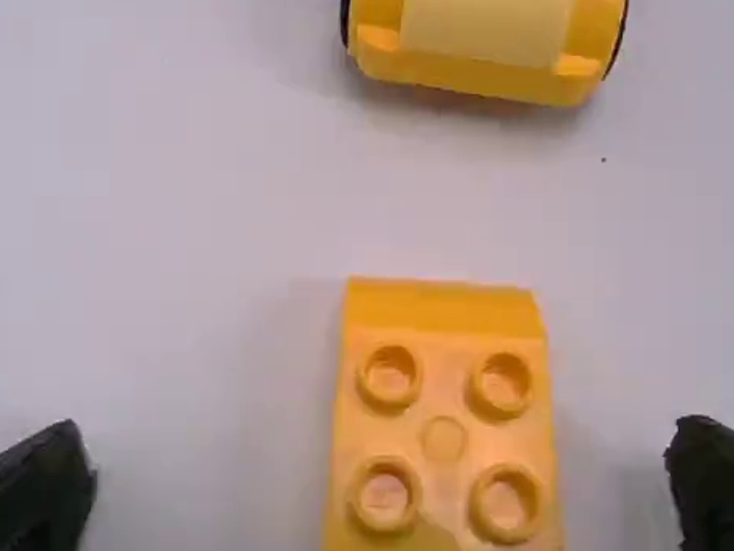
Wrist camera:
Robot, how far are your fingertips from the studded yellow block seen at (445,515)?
17 mm
